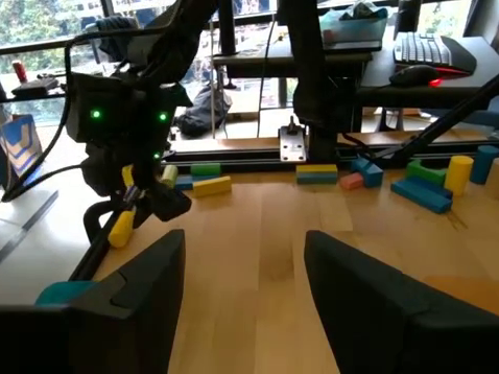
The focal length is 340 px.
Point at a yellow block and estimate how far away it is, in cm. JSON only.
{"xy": [213, 186], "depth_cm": 64.1}
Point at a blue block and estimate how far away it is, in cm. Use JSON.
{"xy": [428, 200], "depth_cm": 53.4}
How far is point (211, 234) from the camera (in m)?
0.55
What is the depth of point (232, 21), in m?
1.04
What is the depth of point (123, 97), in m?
0.38
